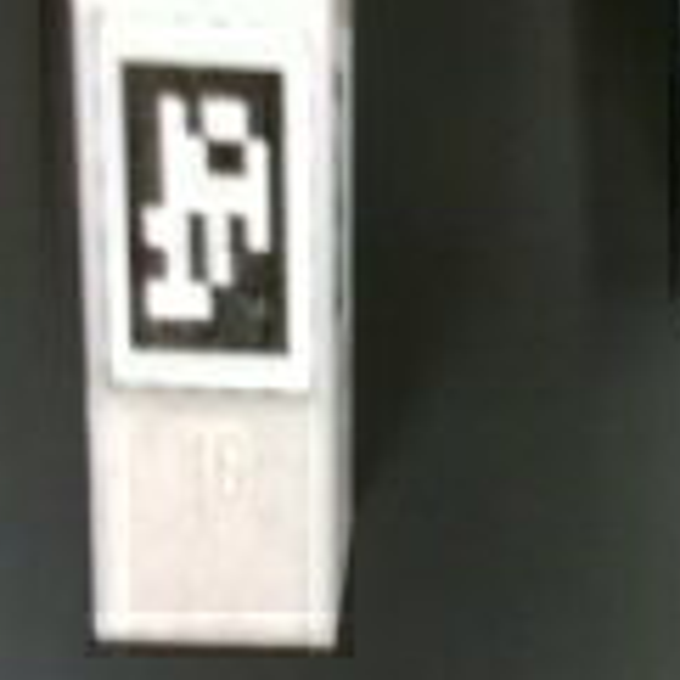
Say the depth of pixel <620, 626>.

Somewhere near 6 inches.

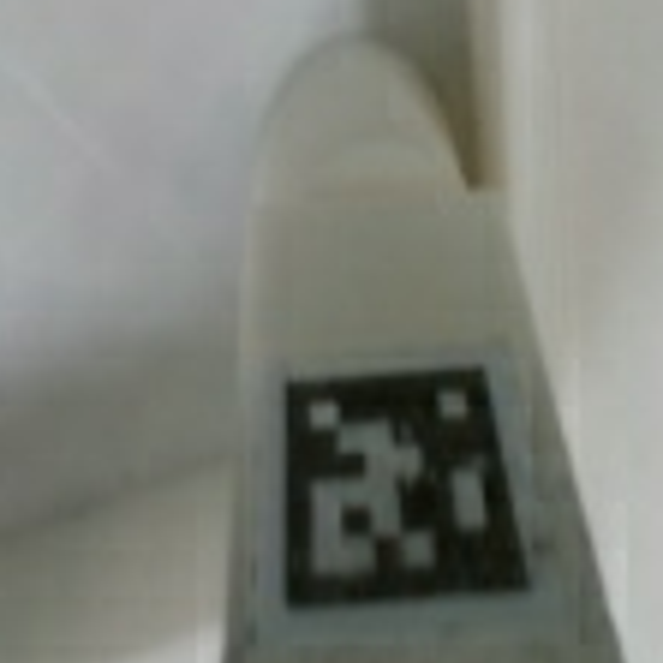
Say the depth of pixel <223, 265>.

Somewhere near 6 inches.

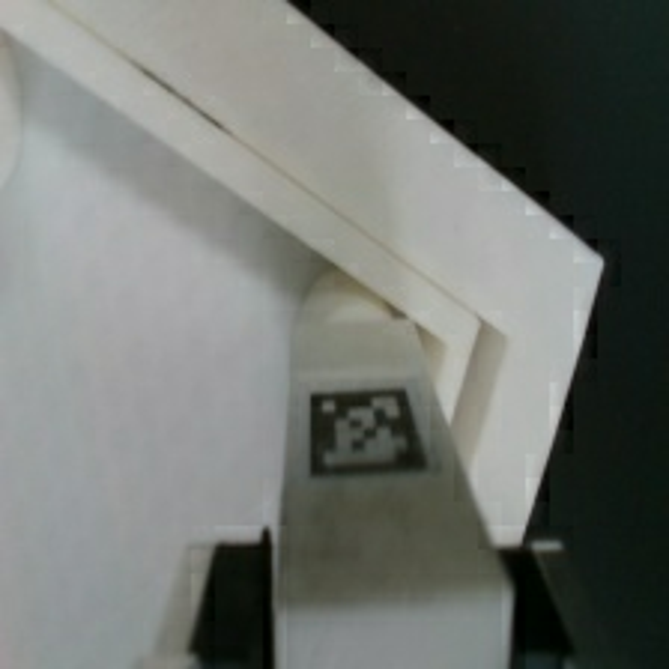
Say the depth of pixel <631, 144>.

Somewhere near 6 inches.

